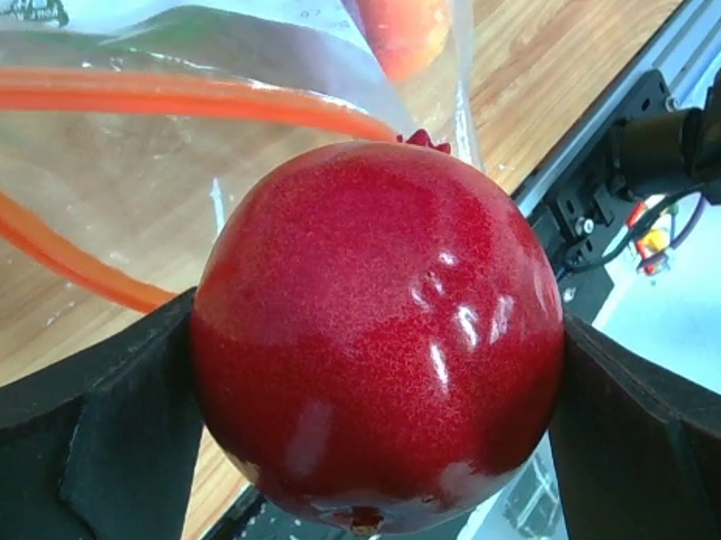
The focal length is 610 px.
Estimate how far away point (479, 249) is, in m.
0.101
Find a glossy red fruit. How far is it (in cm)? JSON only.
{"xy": [379, 335], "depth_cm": 9.2}
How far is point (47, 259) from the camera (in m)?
0.232
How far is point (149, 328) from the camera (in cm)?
11.3
